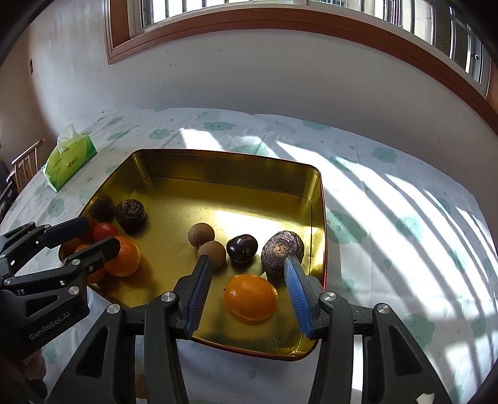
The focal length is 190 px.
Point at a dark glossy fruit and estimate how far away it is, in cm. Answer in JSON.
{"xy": [242, 247], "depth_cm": 16.0}
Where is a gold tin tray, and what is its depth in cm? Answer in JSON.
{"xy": [322, 217], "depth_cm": 14.9}
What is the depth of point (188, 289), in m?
0.08
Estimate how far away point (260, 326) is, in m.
0.13
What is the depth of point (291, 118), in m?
0.37
